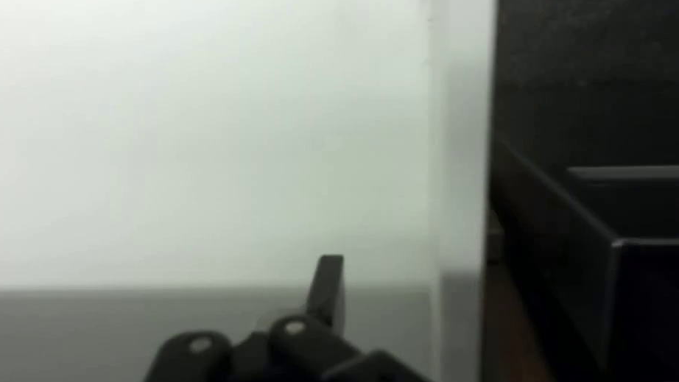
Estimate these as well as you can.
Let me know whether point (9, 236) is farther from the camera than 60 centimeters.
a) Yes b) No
b)

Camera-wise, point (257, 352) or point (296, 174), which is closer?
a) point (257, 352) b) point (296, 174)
a)

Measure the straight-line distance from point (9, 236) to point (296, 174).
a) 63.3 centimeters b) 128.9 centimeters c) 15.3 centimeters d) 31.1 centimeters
c)

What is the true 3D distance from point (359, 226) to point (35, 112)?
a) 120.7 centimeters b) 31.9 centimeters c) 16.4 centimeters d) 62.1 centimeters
c)

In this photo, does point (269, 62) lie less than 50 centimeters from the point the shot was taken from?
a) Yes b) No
a)

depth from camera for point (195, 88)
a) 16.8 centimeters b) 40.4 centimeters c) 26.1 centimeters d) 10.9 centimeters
c)

